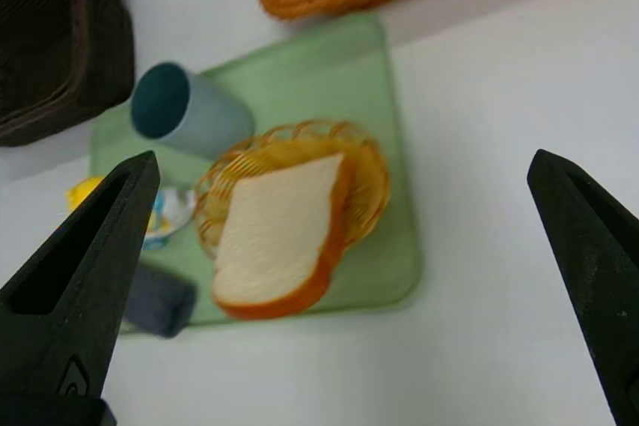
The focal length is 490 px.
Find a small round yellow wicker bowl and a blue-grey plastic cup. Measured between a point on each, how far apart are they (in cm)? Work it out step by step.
Small round yellow wicker bowl: pixel (294, 144), depth ~ 42.0 cm
Blue-grey plastic cup: pixel (188, 115), depth ~ 39.4 cm
Offset in the image plane ~ 8.8 cm
Depth offset = 42.0 - 39.4 = 2.6 cm
Straight-line distance = sqrt(offset in the image plane**2 + depth offset**2) = sqrt(8.8**2 + 2.6**2) = 9.2 cm
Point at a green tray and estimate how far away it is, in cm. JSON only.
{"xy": [317, 76], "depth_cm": 46.5}
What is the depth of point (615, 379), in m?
0.082
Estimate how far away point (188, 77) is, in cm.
39.6
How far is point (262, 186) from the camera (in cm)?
40.7
